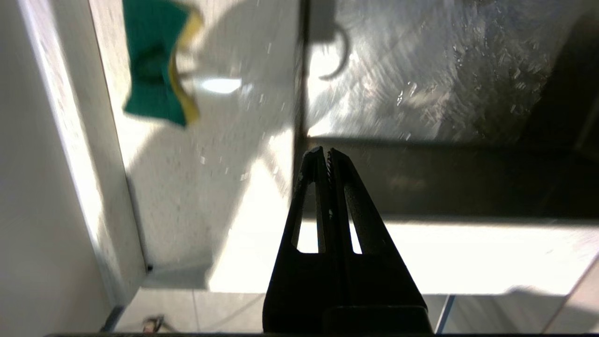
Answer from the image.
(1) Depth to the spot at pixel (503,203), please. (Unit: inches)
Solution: approx. 14.1 in
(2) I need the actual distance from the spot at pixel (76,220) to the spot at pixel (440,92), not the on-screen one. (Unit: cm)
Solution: approx. 50.3 cm
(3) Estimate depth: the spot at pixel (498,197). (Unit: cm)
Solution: approx. 36.9 cm
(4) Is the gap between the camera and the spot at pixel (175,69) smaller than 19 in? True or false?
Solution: true
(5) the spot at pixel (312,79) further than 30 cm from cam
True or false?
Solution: true
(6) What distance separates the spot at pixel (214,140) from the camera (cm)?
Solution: approx. 29.6 cm
